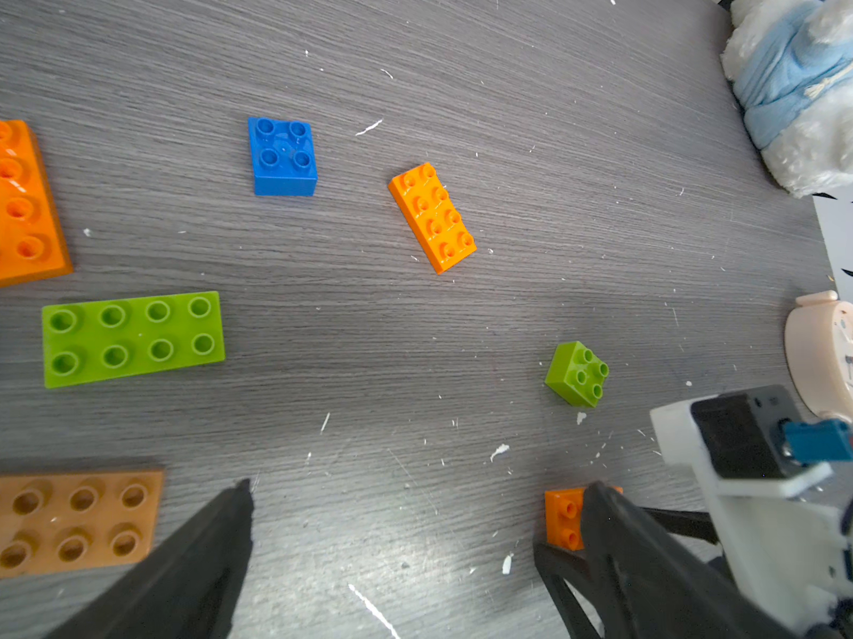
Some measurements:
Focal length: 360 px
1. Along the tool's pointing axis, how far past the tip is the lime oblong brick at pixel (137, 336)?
7.0 cm
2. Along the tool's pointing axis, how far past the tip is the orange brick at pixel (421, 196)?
17.2 cm
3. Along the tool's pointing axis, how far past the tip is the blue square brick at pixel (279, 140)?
14.3 cm
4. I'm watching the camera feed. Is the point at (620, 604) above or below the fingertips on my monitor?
below
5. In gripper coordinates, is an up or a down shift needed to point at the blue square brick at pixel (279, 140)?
up
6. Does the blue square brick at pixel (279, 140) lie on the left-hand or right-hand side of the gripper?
left
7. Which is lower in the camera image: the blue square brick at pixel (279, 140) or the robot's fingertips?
the robot's fingertips
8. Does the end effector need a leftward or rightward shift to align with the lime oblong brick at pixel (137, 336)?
left
